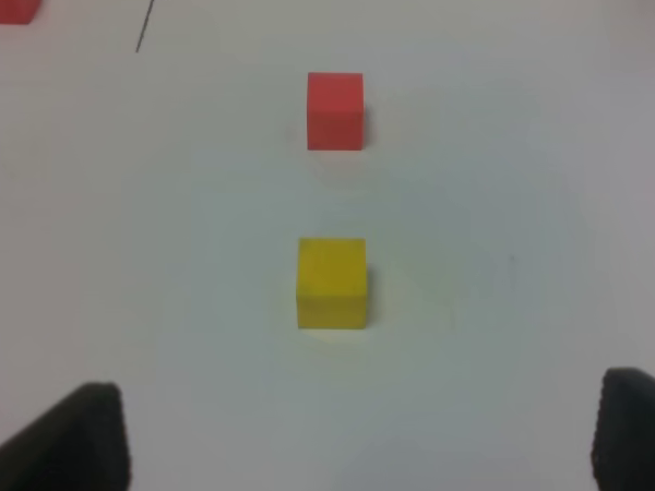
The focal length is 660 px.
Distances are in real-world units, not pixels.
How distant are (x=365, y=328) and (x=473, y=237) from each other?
102 mm

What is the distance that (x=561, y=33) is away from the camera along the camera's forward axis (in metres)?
0.578

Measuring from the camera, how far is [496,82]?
21.18 inches

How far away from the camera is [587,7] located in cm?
60.2

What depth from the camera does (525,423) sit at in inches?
14.27

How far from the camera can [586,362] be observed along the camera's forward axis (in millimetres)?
385

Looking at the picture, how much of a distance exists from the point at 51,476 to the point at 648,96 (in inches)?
21.41

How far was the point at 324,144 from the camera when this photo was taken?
0.486 metres

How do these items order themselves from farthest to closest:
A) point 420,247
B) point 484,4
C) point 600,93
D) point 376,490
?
point 484,4 > point 600,93 > point 420,247 > point 376,490

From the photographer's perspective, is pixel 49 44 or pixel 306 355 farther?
pixel 49 44

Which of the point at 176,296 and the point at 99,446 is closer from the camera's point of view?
the point at 99,446

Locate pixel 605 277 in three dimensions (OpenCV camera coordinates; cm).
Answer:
(17.6, 2.0, 42.2)

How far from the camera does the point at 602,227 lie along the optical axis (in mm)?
447

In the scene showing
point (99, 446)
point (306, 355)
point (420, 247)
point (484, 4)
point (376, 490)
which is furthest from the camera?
point (484, 4)

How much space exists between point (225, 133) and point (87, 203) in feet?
0.366

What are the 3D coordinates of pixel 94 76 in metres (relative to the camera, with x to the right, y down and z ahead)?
(-0.187, -0.136, 0.541)

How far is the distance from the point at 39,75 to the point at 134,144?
11.8 centimetres

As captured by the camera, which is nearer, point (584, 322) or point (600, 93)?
point (584, 322)

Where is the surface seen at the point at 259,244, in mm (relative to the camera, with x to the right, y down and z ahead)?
(-45, 0, 438)

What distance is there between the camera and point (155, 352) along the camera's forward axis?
389 mm

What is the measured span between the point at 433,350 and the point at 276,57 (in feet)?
0.970

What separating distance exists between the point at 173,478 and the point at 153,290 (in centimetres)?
12.0

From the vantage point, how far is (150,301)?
1.347 feet
